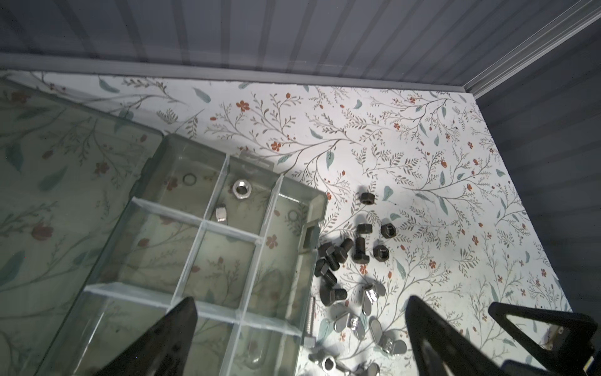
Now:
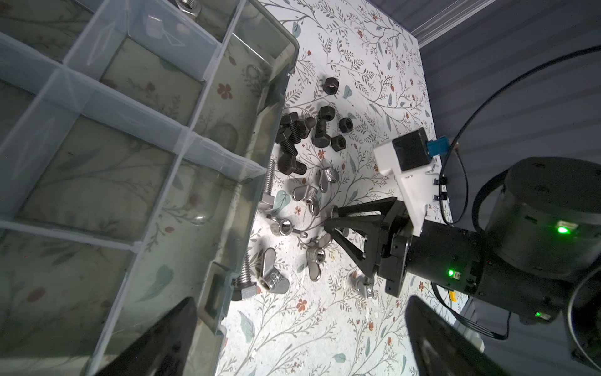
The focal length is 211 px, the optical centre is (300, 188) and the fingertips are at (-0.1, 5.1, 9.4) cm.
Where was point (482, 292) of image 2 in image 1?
out of view
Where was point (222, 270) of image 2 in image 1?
out of view
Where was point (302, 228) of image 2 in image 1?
[348, 356]
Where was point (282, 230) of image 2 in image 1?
[326, 367]
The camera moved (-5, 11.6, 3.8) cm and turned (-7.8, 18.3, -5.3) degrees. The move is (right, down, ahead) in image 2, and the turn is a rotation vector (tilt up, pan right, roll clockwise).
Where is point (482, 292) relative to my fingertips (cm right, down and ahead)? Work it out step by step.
Match in image 1: out of view, so can't triangulate
Depth ≈ 18.9 cm
Right of the camera ≈ 16.3 cm
Down from the camera ≈ 8.7 cm
From the fingertips = (right, down, depth) - fingertips = (16.3, 8.7, 18.9) - (-0.1, 5.1, 9.4) = (16.4, 3.6, 9.5) cm
Is that point where the fingertips would close? no
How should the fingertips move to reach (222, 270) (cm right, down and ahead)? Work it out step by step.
Match in image 1: out of view, so can't triangulate
Depth ≈ 16.5 cm
Right of the camera ≈ -6.1 cm
Down from the camera ≈ 6.0 cm
From the fingertips = (right, down, depth) - fingertips = (-6.1, 6.0, 16.5) - (-0.1, 5.1, 9.4) = (-6.0, 0.9, 7.1) cm
Is that point where the fingertips would close? no
